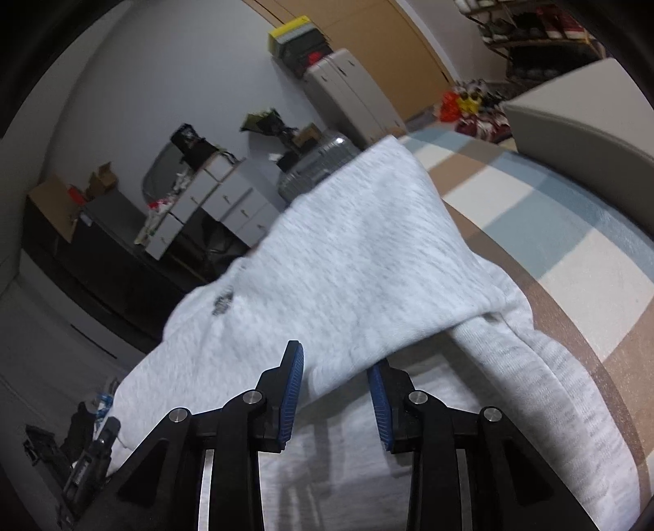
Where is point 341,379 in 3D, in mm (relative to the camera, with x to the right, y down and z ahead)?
(4, 44, 110)

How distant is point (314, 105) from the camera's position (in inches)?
57.58

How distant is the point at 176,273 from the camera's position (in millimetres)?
1689

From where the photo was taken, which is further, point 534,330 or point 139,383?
point 139,383

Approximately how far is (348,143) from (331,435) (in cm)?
129.2

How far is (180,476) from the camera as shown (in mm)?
43

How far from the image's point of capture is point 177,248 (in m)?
1.682

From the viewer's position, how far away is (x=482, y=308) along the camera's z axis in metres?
0.096

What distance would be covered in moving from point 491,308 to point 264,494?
0.540 ft

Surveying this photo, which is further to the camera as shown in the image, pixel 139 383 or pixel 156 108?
pixel 156 108

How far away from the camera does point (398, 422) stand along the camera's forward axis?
0.070 meters

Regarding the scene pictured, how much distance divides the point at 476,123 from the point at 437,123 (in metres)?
0.677

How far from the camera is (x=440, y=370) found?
0.109 m

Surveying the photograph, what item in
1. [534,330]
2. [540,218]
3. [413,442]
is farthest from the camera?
[540,218]

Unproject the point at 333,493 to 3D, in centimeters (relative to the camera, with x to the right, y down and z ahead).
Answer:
(0.0, 10.4, 9.3)

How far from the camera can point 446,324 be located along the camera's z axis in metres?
0.099

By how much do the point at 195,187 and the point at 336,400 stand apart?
1.596 meters

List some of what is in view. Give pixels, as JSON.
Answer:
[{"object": "sweatshirt", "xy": [348, 245]}, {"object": "grey box", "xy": [572, 123]}]
